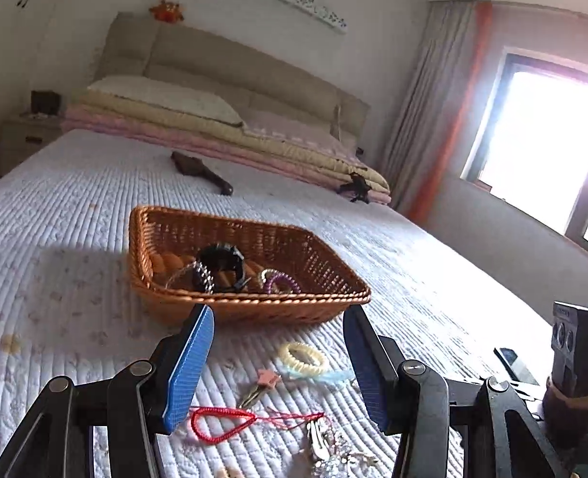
Prompt: Which of point (317, 81) and point (104, 189) is at the greater distance from the camera? Answer in a sentence.
Response: Checking point (317, 81) against point (104, 189), the farther from the camera turns out to be point (317, 81).

Prompt: what is distance of point (264, 446) to the camera
Answer in a sentence.
Response: The depth of point (264, 446) is 0.193 meters.

Prompt: How far away from the viewer does point (357, 101) sit? Answer in a sentence.
Response: Point (357, 101) has a depth from the camera of 2.064 meters.

Prompt: Compute the norm of the vector from point (300, 209) to point (104, 189). Answer in a sentence.
Response: The real-world distance between point (300, 209) and point (104, 189) is approximately 0.563 meters.

Prompt: Estimate, in the real 3D scene, the distance from point (317, 81) to point (122, 102). Answer in a sentence.
Response: Point (317, 81) and point (122, 102) sit about 1.367 meters from each other.

Prompt: How distant is point (339, 131) from point (264, 446)? Answer in a sentence.
Response: Point (339, 131) lies at a distance from point (264, 446) of about 2.131 meters.

Prompt: I'd like to know which is nearer the camera: point (339, 131) or point (122, 102). Answer in a sentence.
Response: For point (339, 131) versus point (122, 102), closer to the camera is point (122, 102).

Prompt: In this picture, how far from the camera is point (300, 209)? Answer in a sentence.
Response: By my estimate, point (300, 209) is 0.894 meters from the camera.

